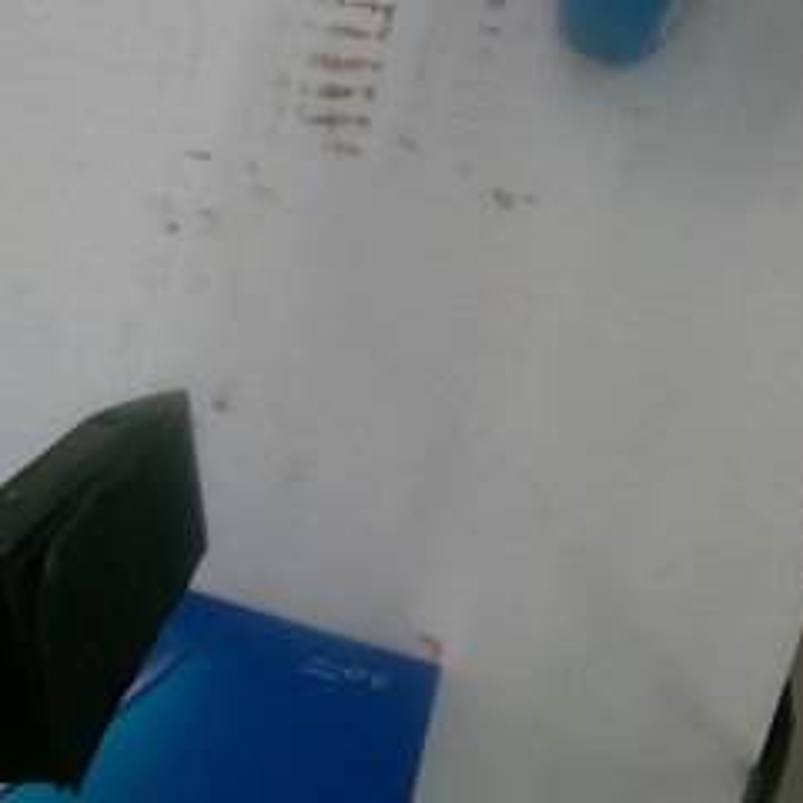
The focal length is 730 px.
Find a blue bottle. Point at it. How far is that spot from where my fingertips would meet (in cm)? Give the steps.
Where the fingertips would meet: pixel (505, 444), depth ≈ 11.2 cm
Blue bottle: pixel (603, 38), depth ≈ 26.5 cm
Ahead = object depth − fingertip depth = 26.5 − 11.2 = 15.3 cm
Right of the fingertips ≈ 5.1 cm
Down from the fingertips ≈ -14.0 cm
Straight-line distance = √(ahead² + right² + down²) = √(15.3² + 5.1² + (-14.0)²) = 21.4 cm
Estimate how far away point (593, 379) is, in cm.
29.1
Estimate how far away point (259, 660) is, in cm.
27.8
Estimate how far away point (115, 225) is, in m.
0.303
